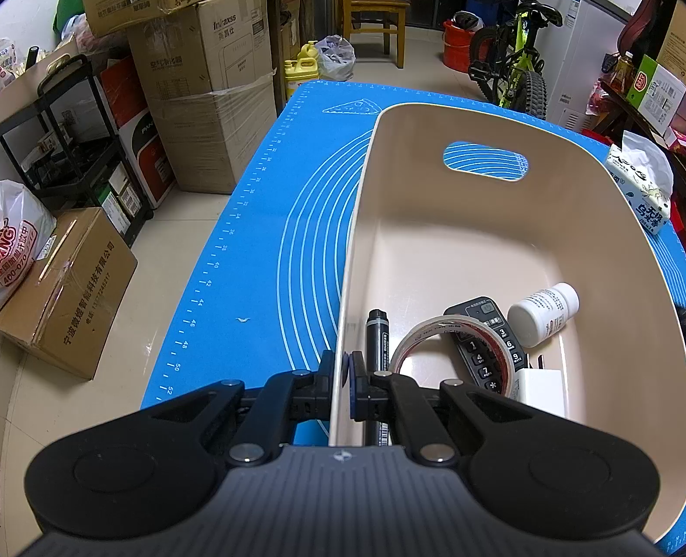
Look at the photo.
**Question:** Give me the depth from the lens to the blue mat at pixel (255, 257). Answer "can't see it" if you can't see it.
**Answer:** 0.284 metres

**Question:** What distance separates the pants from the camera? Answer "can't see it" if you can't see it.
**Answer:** can't see it

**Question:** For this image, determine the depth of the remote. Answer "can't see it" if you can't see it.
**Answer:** 0.213 metres

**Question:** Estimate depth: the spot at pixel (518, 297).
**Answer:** 0.263 metres

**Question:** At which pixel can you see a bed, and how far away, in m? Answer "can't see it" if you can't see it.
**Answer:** can't see it

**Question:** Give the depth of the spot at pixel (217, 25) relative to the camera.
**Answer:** 0.572 metres

